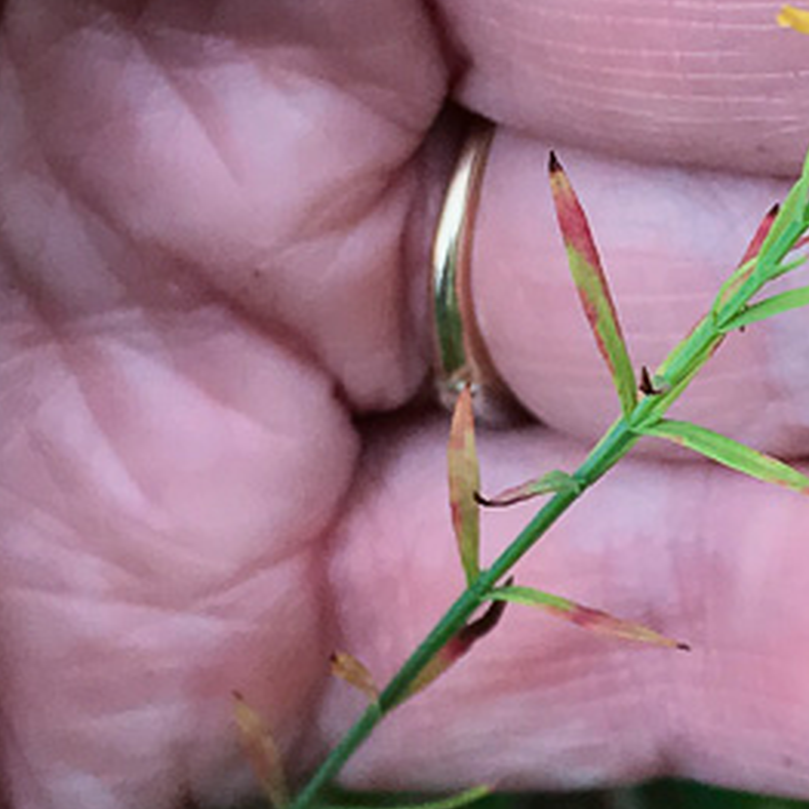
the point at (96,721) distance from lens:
22.4 cm
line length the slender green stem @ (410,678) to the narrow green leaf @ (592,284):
2.9 cm
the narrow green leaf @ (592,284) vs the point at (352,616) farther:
The point at (352,616)
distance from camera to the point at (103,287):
21.4 cm
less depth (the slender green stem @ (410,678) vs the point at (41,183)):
The slender green stem @ (410,678)
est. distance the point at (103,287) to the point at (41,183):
1.0 cm
